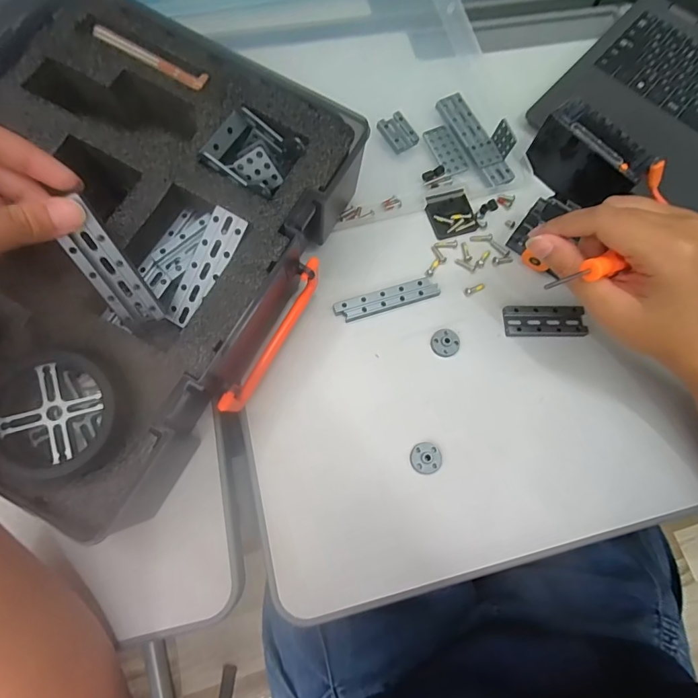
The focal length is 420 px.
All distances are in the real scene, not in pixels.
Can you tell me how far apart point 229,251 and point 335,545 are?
211 millimetres

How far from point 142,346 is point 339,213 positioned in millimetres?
188

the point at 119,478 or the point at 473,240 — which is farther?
the point at 473,240

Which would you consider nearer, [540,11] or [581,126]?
[581,126]

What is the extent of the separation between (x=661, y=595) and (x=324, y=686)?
0.339 metres

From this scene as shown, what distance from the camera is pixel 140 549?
0.908 ft

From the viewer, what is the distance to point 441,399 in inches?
12.48

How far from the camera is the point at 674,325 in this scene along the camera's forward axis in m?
0.242

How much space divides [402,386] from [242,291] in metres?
0.137

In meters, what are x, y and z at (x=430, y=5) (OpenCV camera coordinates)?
(0.079, -0.337, 0.413)

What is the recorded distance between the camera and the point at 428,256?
35.2cm

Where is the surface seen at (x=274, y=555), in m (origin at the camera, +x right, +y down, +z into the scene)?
(-0.050, 0.138, 0.281)

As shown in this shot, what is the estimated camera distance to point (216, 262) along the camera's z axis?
0.873 feet

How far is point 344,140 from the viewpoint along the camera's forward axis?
285mm

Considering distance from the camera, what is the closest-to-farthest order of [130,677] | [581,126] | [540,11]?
[581,126]
[540,11]
[130,677]

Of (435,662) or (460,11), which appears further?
(460,11)

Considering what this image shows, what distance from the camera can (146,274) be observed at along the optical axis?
0.277m

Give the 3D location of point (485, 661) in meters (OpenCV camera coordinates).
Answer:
(0.100, 0.229, 0.309)

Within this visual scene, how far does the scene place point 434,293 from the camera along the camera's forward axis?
33.8 cm

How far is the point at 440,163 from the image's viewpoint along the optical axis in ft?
1.220

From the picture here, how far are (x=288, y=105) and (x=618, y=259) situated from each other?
232 millimetres

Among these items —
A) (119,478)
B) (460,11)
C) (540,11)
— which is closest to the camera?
(119,478)

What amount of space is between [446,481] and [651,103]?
0.407 metres
